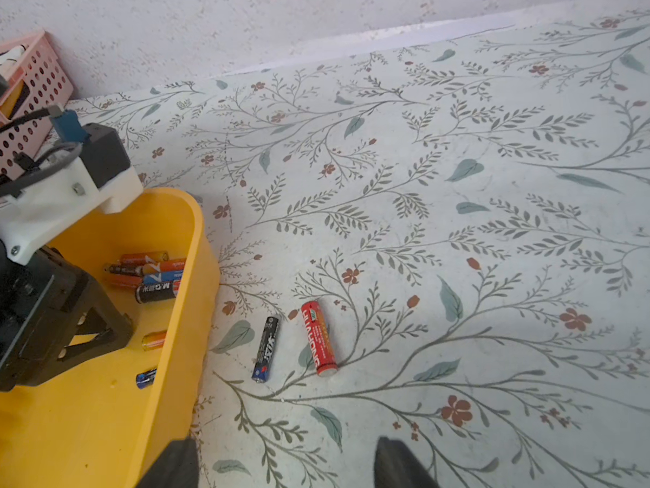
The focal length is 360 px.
How far away does the spot at (x=268, y=351) sit from the point where this was shot?
=> 0.243 metres
Distance, the spot at (x=268, y=351) to the spot at (x=430, y=263)?
=> 0.131 metres
I want to know how far the spot at (x=263, y=326) is from the camera.
=> 0.263 metres
Quick one: depth of the spot at (x=430, y=263)?
=> 0.274 metres
